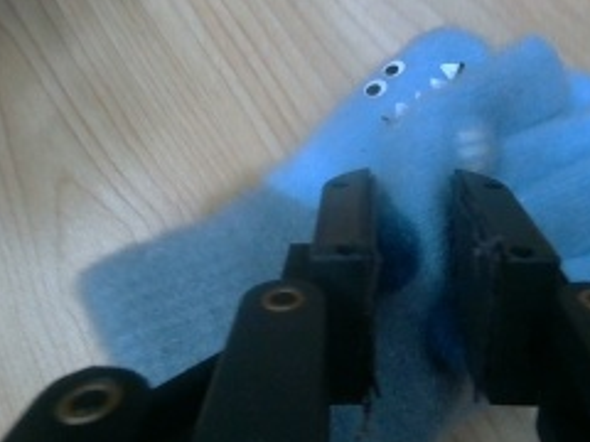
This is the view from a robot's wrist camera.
Query: which one closer to camera, point x=310, y=173 or point x=202, y=20?
Result: point x=310, y=173
Query: I want to know how far point x=283, y=349 is from the camera. Use cm.
Result: 6.1 centimeters
Query: I wonder if point x=510, y=222 is further away from the camera than point x=6, y=74. True or false?
Result: false
Query: If I'm looking through this camera, how far away is point x=397, y=256 in cm?
Result: 9.2 centimeters
Query: What depth would a depth sensor at the camera report for point x=338, y=178 in cm?
Result: 9.8 centimeters
Query: what is distance between point x=397, y=256 and point x=202, y=20
Use cm.
Result: 10.3 centimeters
